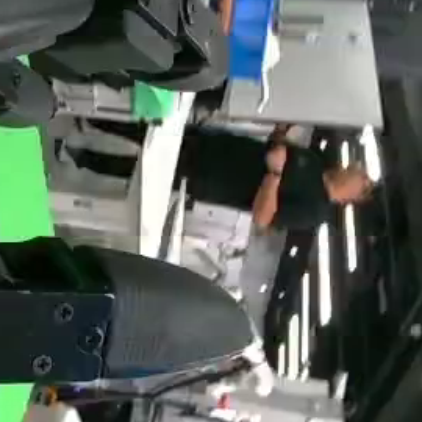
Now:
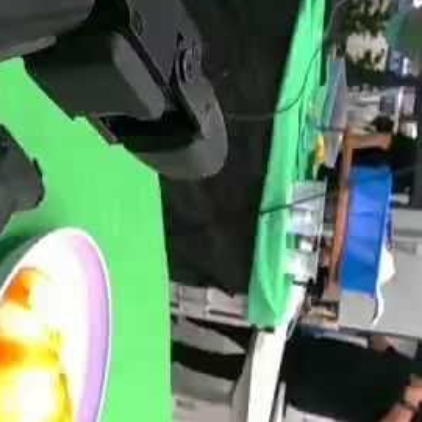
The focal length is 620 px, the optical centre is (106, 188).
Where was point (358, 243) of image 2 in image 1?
[244, 27]
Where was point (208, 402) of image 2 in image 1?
[105, 199]
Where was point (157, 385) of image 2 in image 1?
[26, 178]
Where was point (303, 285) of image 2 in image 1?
hidden
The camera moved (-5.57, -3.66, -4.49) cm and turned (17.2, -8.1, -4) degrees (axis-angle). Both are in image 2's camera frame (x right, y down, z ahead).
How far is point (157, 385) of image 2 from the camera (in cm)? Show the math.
Match in image 1: (26, 178)
Lens distortion: small
With the camera's turn undone = (26, 178) rotated by (-17.2, 8.1, 4) degrees = (107, 366)
Disparity in x = 107 - 157 = -50 px
Pixels from centre = 107 - 106 = 1 px
Depth = (focal length * move right - pixels from centre * move ahead) / disparity = (620 * (-5.57) - 1 * (-4.49)) / (-50) = (-3453.4 - (-4.49)) / (-50) = -3448.91 / (-50) = 69.0 cm
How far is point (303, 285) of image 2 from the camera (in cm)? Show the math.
Match in image 1: hidden, so can't triangulate
Depth ~ 133.5 cm
